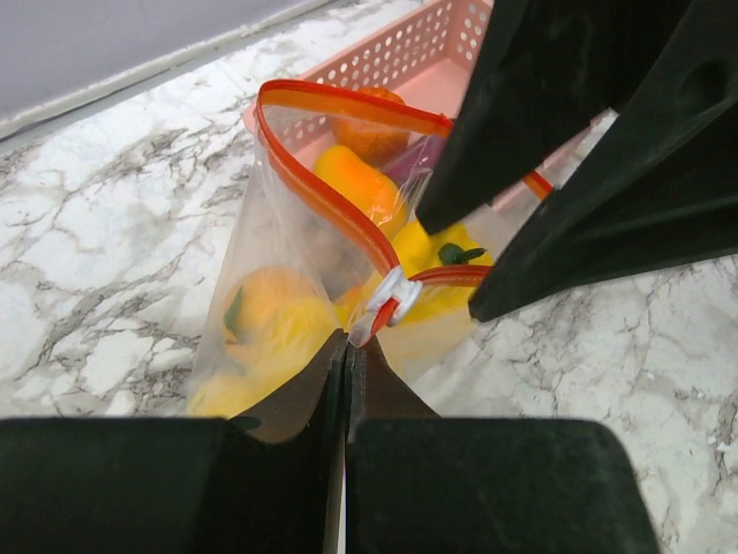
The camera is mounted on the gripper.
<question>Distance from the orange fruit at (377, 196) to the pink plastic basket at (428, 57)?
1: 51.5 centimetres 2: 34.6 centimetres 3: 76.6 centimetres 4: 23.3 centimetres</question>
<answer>4</answer>
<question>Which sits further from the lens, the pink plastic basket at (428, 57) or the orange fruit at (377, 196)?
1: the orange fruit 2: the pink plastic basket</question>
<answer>2</answer>
